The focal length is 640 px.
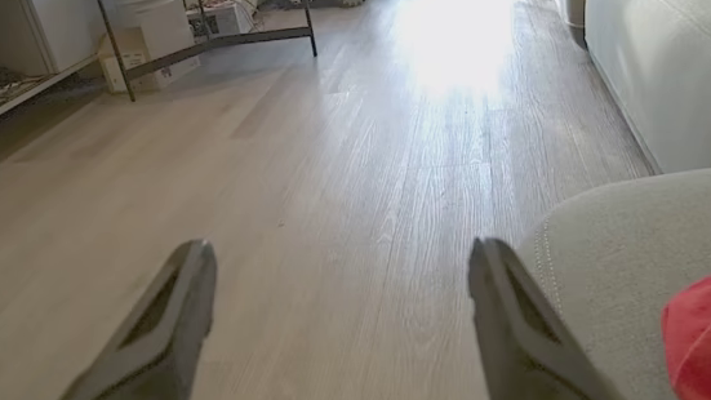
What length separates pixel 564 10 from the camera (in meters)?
1.797

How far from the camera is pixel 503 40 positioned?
2.140 meters

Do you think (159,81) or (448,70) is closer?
(448,70)

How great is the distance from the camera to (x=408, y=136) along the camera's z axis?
1568 millimetres

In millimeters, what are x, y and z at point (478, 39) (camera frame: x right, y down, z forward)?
(422, -553, 2198)

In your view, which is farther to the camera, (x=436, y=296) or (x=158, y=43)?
(x=158, y=43)

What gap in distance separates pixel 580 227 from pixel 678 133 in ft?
1.622

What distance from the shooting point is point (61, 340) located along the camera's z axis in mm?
1073

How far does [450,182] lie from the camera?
1.311 m

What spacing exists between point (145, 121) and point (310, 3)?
159.7 cm

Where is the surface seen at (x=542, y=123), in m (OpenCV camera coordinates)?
(0.431, -0.177, 1.489)

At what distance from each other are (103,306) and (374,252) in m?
0.491

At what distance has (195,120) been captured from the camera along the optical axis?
6.613 feet

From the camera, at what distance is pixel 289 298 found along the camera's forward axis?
1053 mm

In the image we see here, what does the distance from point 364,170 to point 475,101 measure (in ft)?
1.439

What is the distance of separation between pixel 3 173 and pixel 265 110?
2.665ft

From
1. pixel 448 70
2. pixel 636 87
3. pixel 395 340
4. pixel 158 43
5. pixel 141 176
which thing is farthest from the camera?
pixel 158 43

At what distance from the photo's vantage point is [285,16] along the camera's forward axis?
3255 mm

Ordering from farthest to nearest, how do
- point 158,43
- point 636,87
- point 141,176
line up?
point 158,43 > point 141,176 > point 636,87

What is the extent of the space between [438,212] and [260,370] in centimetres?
46.8

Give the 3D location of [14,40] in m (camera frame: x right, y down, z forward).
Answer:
(-1.182, -0.550, 2.151)

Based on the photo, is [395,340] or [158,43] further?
[158,43]

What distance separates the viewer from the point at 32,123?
237.4cm
